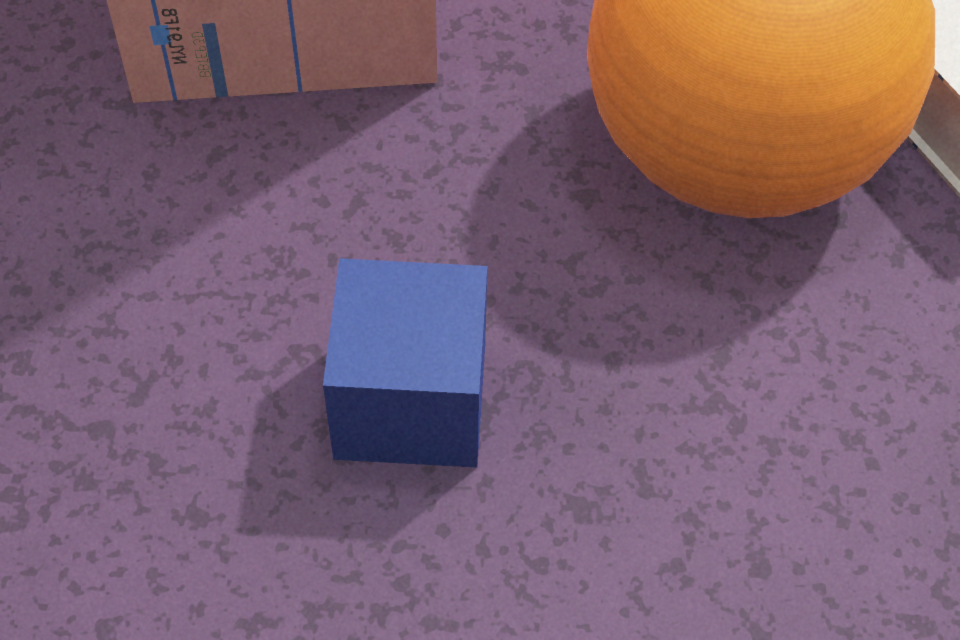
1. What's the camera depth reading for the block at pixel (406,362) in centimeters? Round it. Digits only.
26
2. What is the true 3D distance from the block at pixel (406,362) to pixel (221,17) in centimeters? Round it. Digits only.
9
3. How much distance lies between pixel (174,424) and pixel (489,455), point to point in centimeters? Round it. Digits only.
6
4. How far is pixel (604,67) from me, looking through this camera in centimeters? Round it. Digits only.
28
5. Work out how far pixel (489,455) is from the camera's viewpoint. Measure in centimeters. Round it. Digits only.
28
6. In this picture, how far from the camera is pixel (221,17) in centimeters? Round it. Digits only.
31
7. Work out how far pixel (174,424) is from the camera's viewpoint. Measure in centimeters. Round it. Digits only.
28
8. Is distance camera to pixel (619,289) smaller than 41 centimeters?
yes
